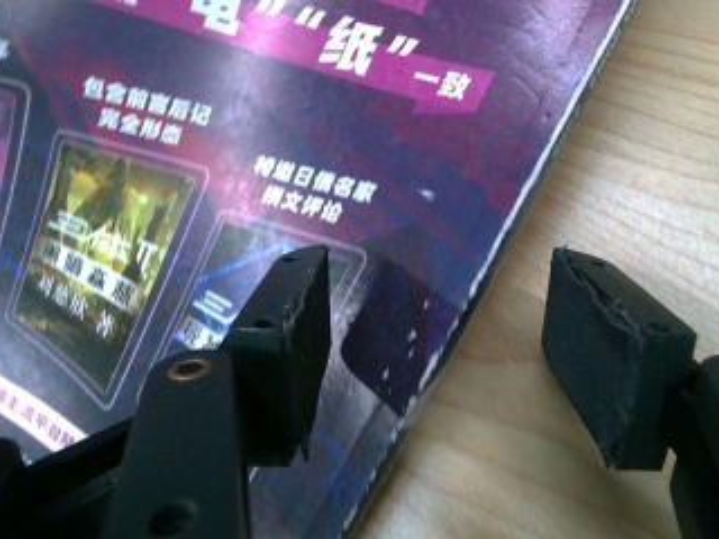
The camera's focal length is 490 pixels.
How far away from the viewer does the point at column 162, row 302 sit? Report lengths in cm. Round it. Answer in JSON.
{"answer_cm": 12}
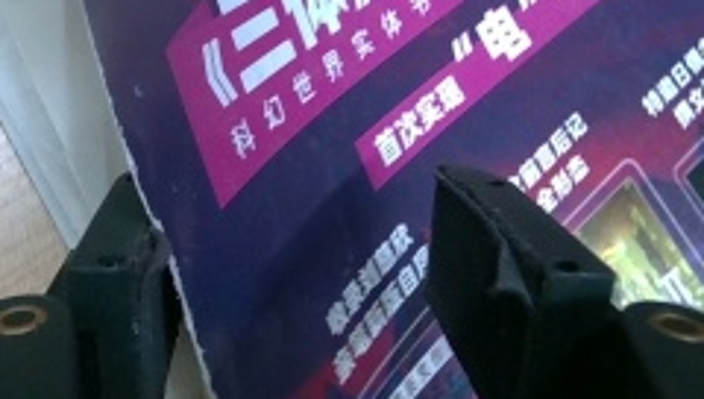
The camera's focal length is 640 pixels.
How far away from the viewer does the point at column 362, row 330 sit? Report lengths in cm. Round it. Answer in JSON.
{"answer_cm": 10}
